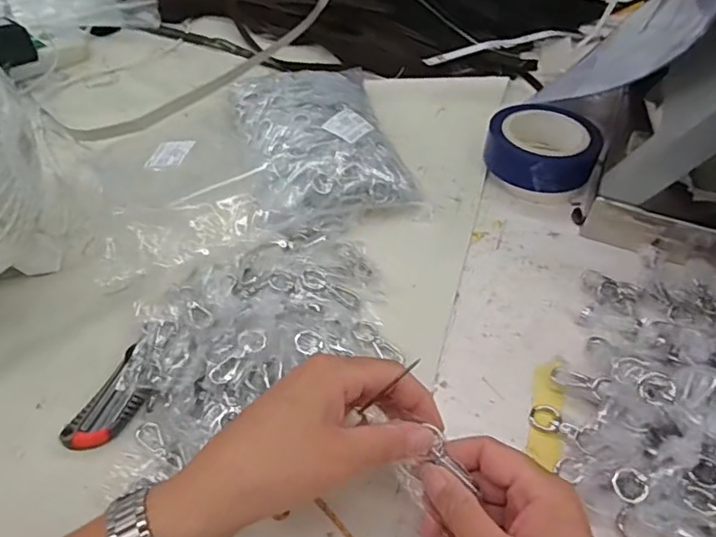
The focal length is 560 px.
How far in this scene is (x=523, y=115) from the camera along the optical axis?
63.4 centimetres

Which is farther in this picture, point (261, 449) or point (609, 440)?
point (609, 440)

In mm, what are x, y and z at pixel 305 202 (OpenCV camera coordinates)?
(-52, -65, 554)

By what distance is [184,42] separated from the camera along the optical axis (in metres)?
0.854

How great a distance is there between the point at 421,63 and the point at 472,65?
0.073 meters

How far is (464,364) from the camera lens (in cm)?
46.8

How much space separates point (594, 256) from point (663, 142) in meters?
0.119

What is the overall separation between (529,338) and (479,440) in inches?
6.62

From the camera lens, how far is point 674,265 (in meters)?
0.543

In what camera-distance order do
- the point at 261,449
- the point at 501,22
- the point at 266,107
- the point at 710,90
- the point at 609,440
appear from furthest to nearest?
the point at 501,22, the point at 266,107, the point at 710,90, the point at 609,440, the point at 261,449

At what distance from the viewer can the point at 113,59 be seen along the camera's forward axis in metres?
0.821

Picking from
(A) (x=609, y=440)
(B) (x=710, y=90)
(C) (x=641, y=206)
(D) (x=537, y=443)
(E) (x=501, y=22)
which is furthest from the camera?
(E) (x=501, y=22)

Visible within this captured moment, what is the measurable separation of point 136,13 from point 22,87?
0.227 m

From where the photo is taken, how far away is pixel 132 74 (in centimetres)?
79.1

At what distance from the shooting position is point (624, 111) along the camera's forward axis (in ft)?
2.331

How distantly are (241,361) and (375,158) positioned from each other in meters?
0.269

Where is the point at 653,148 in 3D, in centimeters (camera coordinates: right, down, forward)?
(27.0, -10.9, 52.5)

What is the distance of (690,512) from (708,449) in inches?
1.87

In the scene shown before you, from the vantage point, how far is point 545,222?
0.599 m

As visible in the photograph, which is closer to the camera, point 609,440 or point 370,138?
point 609,440

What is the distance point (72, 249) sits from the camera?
1.752ft

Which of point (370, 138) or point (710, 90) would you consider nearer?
point (710, 90)

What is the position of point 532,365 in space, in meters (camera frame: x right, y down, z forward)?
(0.144, 0.081, 0.467)
